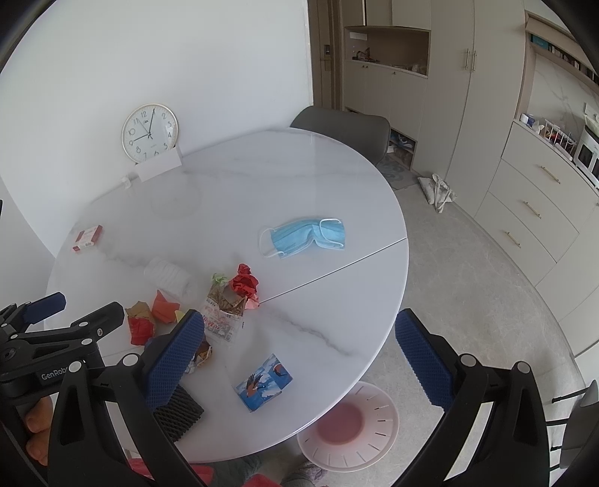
Q: How far is the grey chair at 341,129 from me, looking through this camera, in meters? Tell me briefly.
A: Approximately 0.863 metres.
Q: How far is the box at 264,382 from me, looking through this camera, in meters? Tell me briefly.
A: Approximately 0.290 metres.
Q: How far is the pink bin at 348,425 from me, looking through this camera, in meters? Tell me briefly.
A: Approximately 0.566 metres.
Q: How far is the surface at 116,298 from me, looking through this camera, in meters? Tell me briefly.
A: Approximately 0.421 metres.
